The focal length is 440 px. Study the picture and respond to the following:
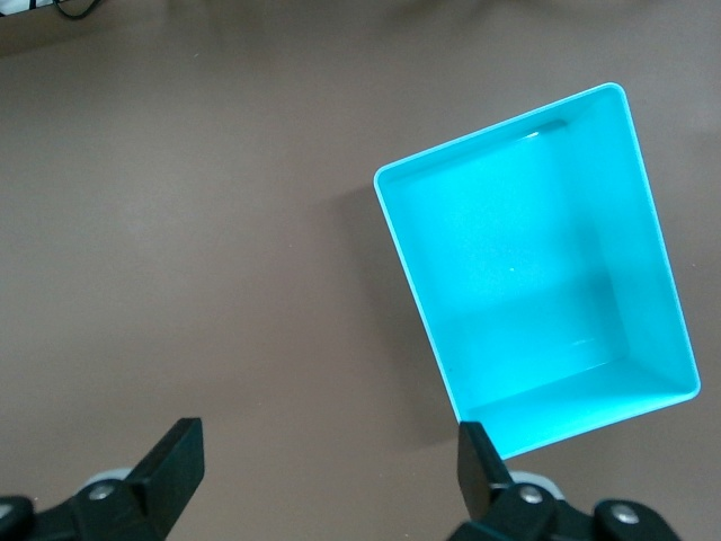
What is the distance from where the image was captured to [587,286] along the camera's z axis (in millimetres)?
516

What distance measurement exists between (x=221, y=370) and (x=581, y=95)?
49.3cm

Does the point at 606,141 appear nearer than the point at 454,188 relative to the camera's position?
Yes

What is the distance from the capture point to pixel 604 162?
447 mm

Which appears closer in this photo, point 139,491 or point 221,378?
point 139,491

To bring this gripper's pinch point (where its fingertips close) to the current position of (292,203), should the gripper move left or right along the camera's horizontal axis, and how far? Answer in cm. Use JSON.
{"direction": "left", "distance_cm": 7.2}

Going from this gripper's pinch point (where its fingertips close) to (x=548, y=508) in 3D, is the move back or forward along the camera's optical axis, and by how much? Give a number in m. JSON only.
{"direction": "back", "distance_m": 0.065}

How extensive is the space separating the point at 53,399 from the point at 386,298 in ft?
1.460

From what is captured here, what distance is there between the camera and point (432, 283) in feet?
1.711

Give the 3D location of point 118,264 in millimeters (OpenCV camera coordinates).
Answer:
(-297, -10, 526)

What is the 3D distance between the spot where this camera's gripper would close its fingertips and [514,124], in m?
0.352

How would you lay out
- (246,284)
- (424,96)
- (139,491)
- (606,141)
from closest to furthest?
(139,491)
(606,141)
(424,96)
(246,284)

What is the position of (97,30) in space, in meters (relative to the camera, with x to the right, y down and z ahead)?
(-0.301, -0.273, 0.489)

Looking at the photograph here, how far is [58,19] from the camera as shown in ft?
1.601

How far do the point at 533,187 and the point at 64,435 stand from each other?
0.662 meters

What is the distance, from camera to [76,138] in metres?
0.506

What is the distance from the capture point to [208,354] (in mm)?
539

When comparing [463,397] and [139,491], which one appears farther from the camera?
[463,397]

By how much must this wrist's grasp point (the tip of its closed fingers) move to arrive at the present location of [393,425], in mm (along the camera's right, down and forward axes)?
(49, 133, 384)

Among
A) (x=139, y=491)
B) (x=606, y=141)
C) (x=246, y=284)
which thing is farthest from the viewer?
(x=246, y=284)

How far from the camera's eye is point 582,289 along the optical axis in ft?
1.696

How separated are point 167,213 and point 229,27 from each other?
0.223 metres

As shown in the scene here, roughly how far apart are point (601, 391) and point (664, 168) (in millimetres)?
265

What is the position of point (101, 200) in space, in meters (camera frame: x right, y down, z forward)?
(-0.311, -0.086, 0.515)

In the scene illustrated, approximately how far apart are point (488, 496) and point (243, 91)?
494mm

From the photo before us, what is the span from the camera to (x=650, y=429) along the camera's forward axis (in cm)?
54.2

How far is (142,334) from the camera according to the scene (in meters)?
0.537
